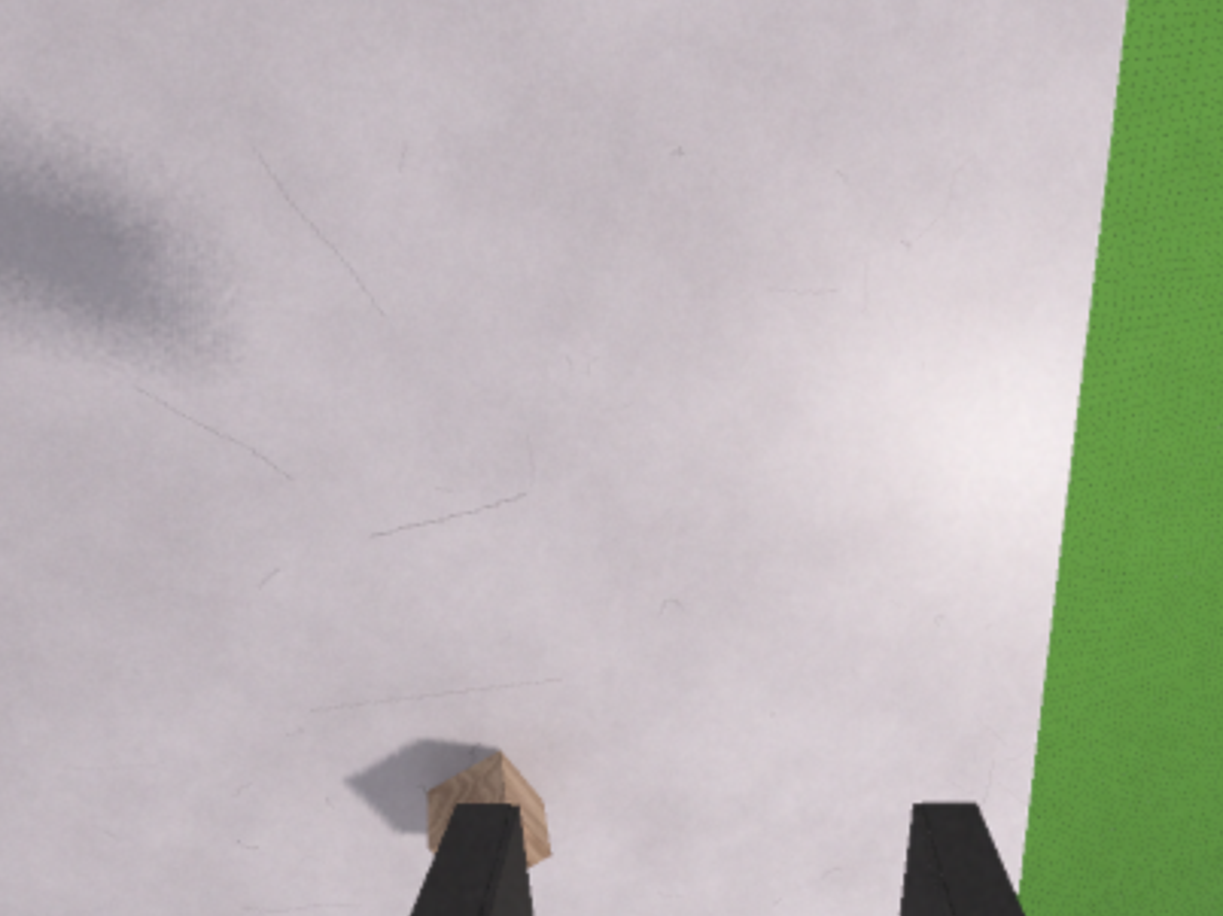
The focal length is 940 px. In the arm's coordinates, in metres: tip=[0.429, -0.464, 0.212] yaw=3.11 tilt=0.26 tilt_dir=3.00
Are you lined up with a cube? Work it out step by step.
Cube: at (491, 786)
Where the gripper would land: (598, 527)
Error right in the picture: about -0.035 m
Error up in the picture: about -0.066 m
Picture right, in the arm's axes = (cos(yaw), sin(yaw)) = (cos(3.11), sin(3.11)) = (-1.000, 0.032)
Picture up, in the arm's axes = (-sin(yaw), cos(yaw)) = (-0.032, -1.000)
Move = error right * picture right + error up * picture up = -0.035 * (-1.000, 0.032) + (-0.066) * (-0.032, -1.000) = (0.037, 0.065) m
New position = tip + move = (0.429, -0.464) + (0.037, 0.065) = (0.466, -0.399) m
Length of the move = sqrt(0.037^2 + 0.065^2) = 0.075 m
Lined up (within 0.02 m)? 0.075 >= 0.02, so no
